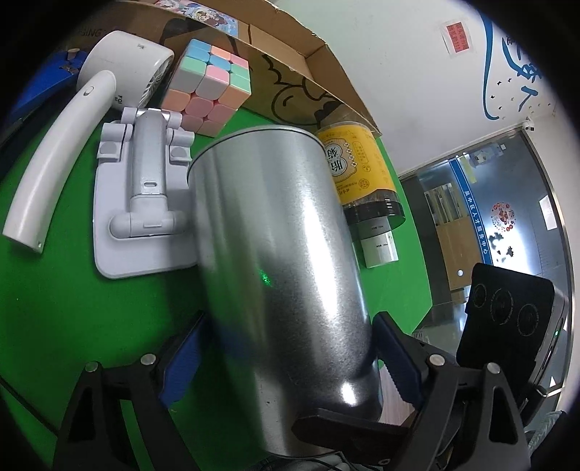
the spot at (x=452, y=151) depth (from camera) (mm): 1674
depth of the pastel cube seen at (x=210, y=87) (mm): 108
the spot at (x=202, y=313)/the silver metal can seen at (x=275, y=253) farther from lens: spot at (x=202, y=313)
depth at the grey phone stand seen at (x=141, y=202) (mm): 91
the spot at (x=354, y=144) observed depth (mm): 196
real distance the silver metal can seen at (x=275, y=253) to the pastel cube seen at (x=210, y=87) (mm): 119
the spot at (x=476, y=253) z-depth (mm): 1608
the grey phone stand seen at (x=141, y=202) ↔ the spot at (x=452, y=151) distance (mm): 2549
